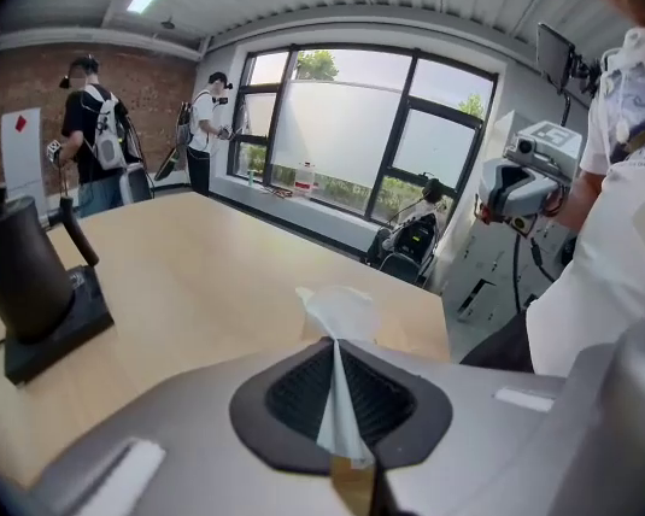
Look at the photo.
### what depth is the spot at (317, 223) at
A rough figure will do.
91 inches

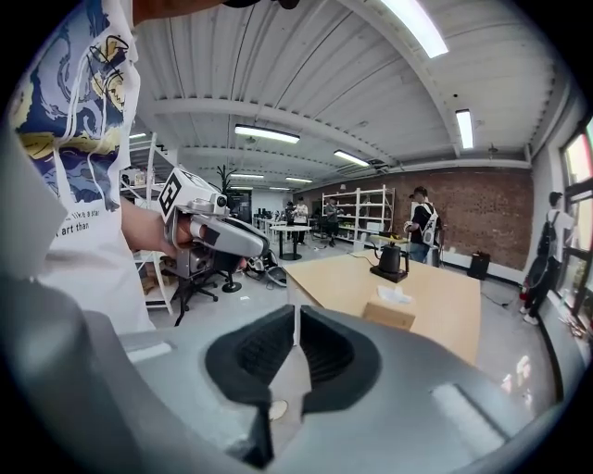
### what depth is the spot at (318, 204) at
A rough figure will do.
243 inches

